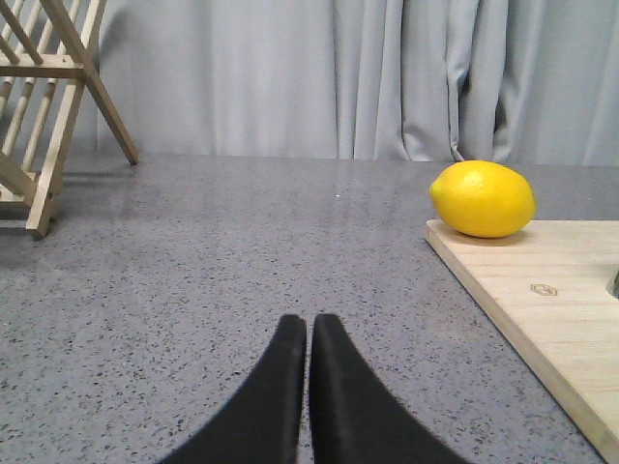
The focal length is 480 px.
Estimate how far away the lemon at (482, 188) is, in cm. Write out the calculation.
Physical size ≈ 6.3 cm
Opposite edges: (482, 160), (482, 237)
Size in the image = 237 - 160 = 77 px
Depth = focal length · physical size / size in the image = 480 · 6.3 / 77 = 39.3 cm
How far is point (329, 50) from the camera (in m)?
0.726
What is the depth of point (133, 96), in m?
0.724
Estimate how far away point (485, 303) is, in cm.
33.1
